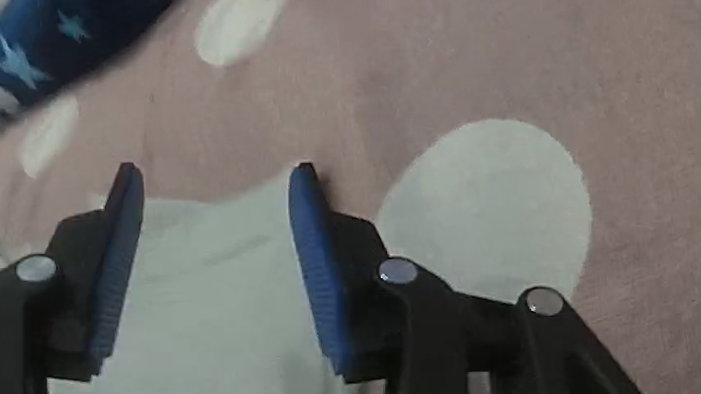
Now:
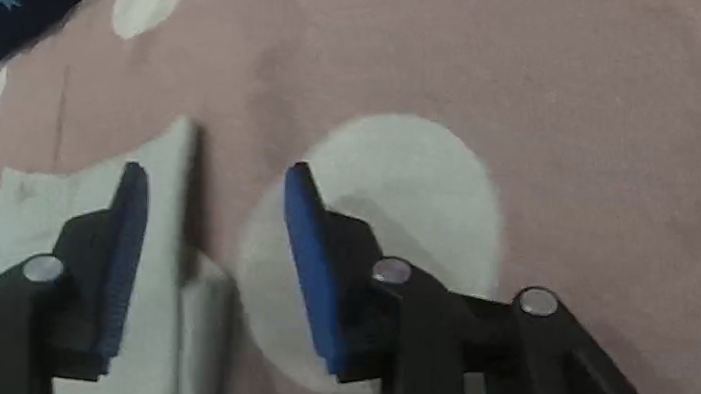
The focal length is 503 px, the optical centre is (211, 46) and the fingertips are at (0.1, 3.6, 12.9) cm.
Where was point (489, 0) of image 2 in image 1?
[560, 20]
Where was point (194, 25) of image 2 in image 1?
[289, 51]
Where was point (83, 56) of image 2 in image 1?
[168, 85]
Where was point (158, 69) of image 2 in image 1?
[256, 94]
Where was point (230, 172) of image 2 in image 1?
[346, 182]
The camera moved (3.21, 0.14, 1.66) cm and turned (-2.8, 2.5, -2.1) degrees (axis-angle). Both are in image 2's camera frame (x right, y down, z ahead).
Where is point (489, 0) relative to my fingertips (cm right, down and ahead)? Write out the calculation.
Match in image 1: (560, 20)
Lens distortion: too large to triangulate
Estimated depth ~ 12.5 cm
Right of the camera ~ 7.8 cm
Down from the camera ~ -1.3 cm
From the fingertips = (right, down, depth) - fingertips = (7.8, -1.3, 12.5) - (0.1, 3.6, 12.9) = (7.7, -4.9, -0.4) cm
Between the fingers? no
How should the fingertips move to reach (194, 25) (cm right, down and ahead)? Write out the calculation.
Match in image 1: (289, 51)
Lens distortion: small
With the camera's turn undone = (289, 51) rotated by (2.8, -2.5, 2.1) degrees = (267, 29)
Disparity in x = 267 - 194 = 73 px
Pixels from centre = 267 - 211 = 56 px
Depth = (focal length * move right - pixels from centre * move ahead) / disparity = (503 * 3.21 - 56 * 1.66) / 73 = (1614.63 - 92.96) / 73 = 1521.67 / 73 = 20.8 cm
Right of the camera = (x - centre x) * depth / focal length = (194 - 211) * 20.8 / 503 = -0.7 cm
Down from the camera = (y - centre y) * depth / focal length = (25 - 46) * 20.8 / 503 = -0.9 cm
From the fingertips = (right, down, depth) - fingertips = (-0.7, -0.9, 20.8) - (0.1, 3.6, 12.9) = (-0.8, -4.5, 7.9) cm
Between the fingers? no
